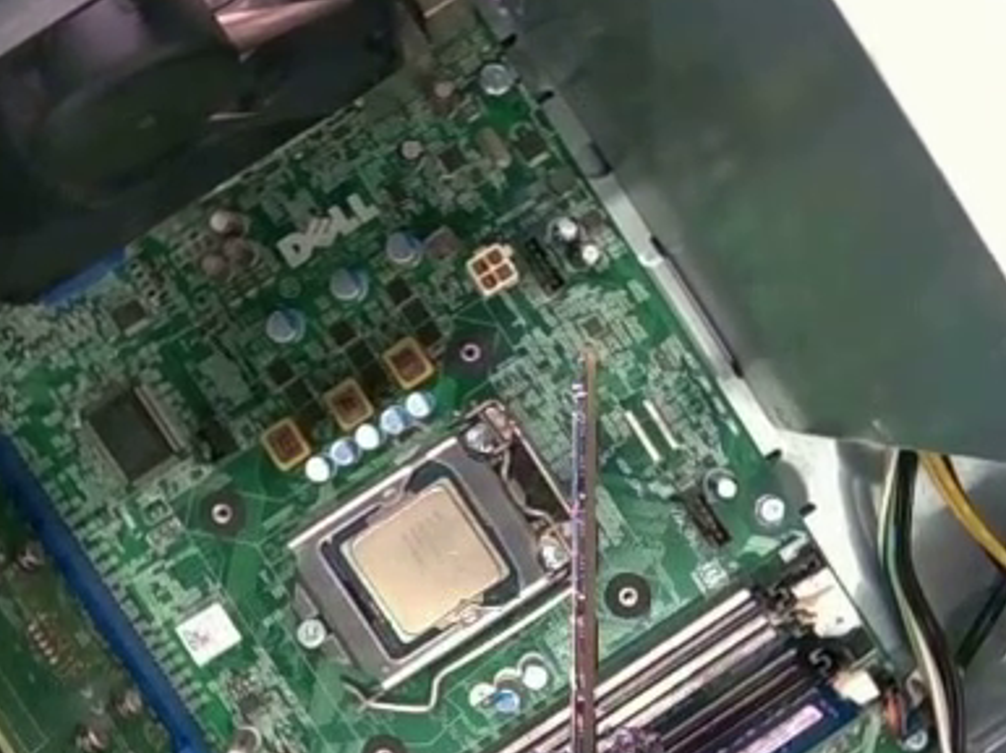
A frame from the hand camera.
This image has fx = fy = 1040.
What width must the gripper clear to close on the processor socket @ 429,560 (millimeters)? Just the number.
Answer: 46
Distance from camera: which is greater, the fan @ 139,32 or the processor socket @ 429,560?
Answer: processor socket
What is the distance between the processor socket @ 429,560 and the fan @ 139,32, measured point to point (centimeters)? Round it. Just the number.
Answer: 15
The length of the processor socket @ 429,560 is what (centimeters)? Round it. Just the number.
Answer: 7
